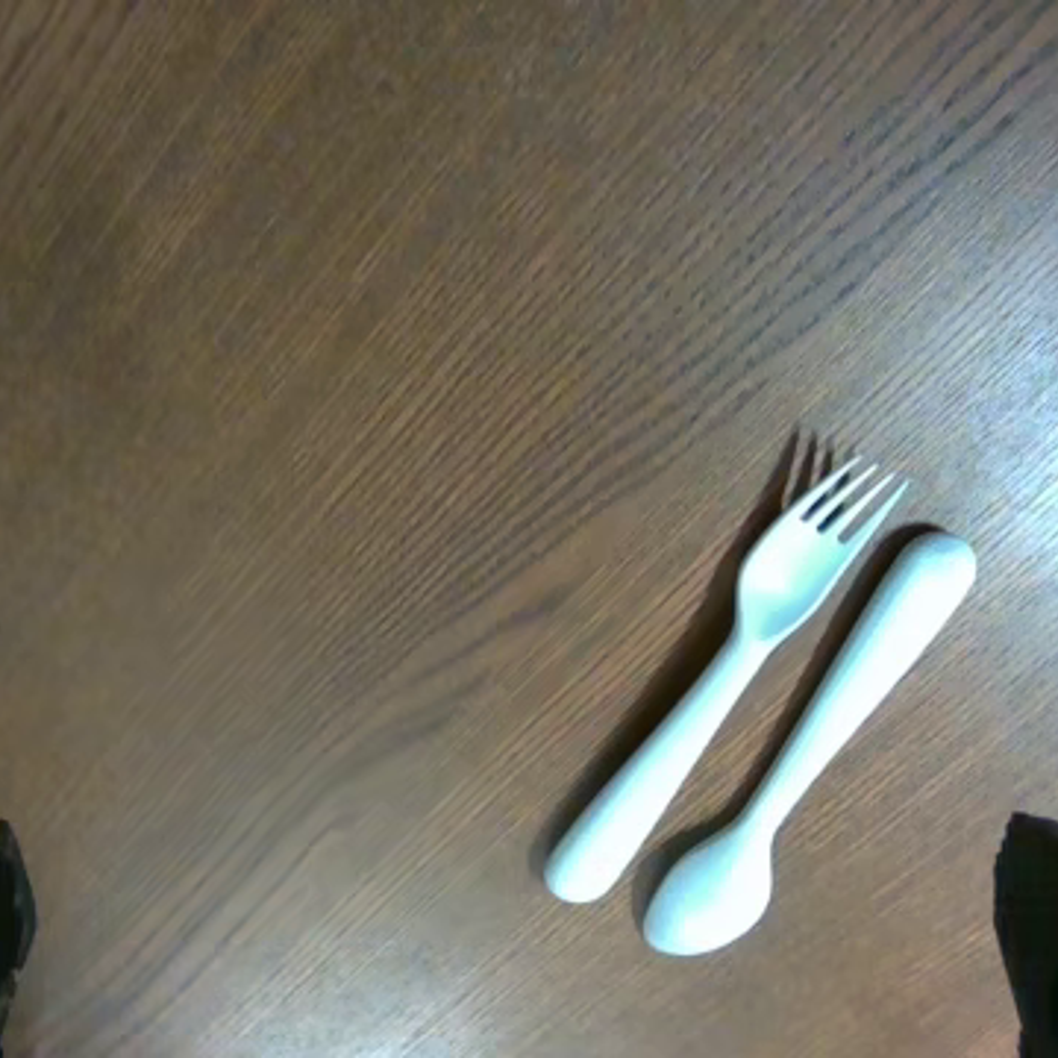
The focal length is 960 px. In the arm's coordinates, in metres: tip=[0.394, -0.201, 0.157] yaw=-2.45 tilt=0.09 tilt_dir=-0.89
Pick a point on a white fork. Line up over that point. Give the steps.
White fork: at (800, 556)
Where the gripper would land: (491, 453)
Gap right in the image ≈ 0.083 m
Gap up in the image ≈ -0.027 m
Image right, in the arm's axes = (cos(yaw), sin(yaw)) = (cos(-2.45), sin(-2.45)) = (-0.770, -0.638)
Image up, in the arm's axes = (-sin(yaw), cos(yaw)) = (0.638, -0.770)
Move = gap right * image right + gap up * image up = 0.083 * (-0.770, -0.638) + (-0.027) * (0.638, -0.770) = (-0.081, -0.032) m
New position = tip + move = (0.394, -0.201) + (-0.081, -0.032) = (0.313, -0.233) m
Distance to move = sqrt((-0.081)^2 + (-0.032)^2) = 0.087 m
Already lined up (within 0.02 m)? 0.087 >= 0.02, so no
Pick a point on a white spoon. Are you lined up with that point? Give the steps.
White spoon: at (715, 886)
Where the gripper would land: (491, 453)
Gap right in the image ≈ 0.070 m
Gap up in the image ≈ -0.136 m
Image right, in the arm's axes = (cos(yaw), sin(yaw)) = (cos(-2.45), sin(-2.45)) = (-0.770, -0.638)
Image up, in the arm's axes = (-sin(yaw), cos(yaw)) = (0.638, -0.770)
Move = gap right * image right + gap up * image up = 0.070 * (-0.770, -0.638) + (-0.136) * (0.638, -0.770) = (-0.141, 0.060) m
New position = tip + move = (0.394, -0.201) + (-0.141, 0.060) = (0.253, -0.141) m
Distance to move = sqrt((-0.141)^2 + 0.060^2) = 0.153 m
Lined up (within 0.02 m)? 0.153 >= 0.02, so no
